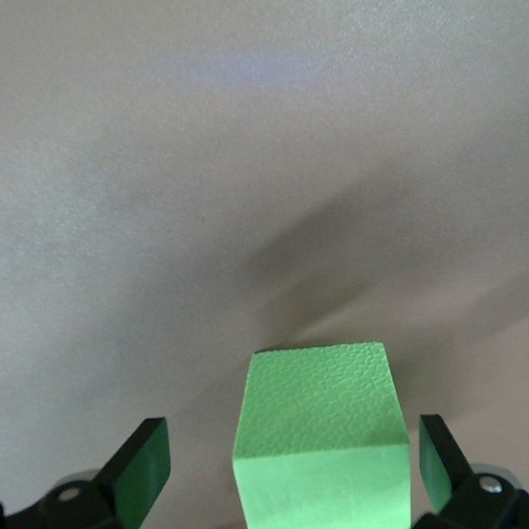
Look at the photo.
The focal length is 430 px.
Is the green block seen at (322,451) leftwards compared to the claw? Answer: No
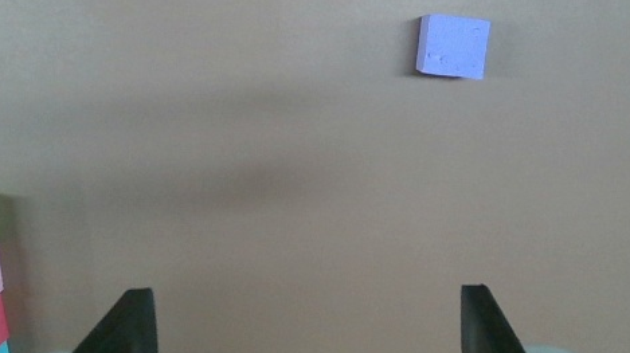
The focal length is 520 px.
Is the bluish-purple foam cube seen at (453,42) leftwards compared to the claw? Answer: No
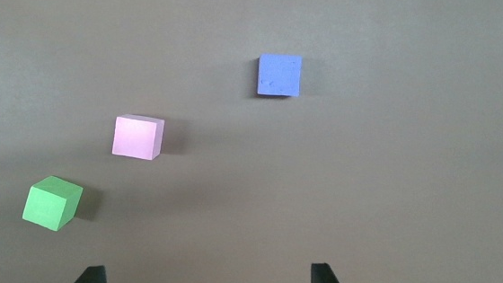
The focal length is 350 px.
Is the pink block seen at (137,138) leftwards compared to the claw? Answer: Yes
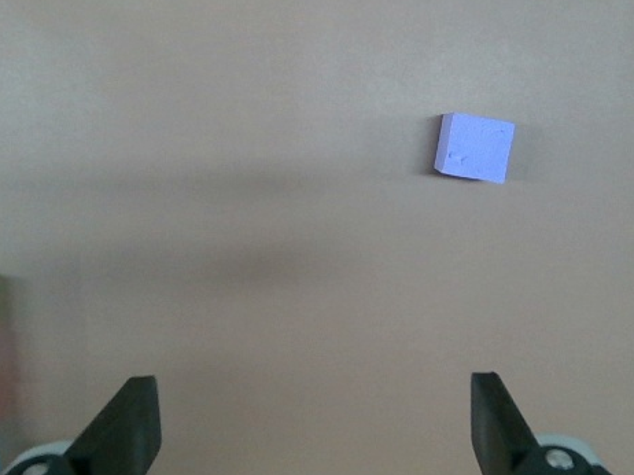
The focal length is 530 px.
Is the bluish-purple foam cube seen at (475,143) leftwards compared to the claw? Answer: No
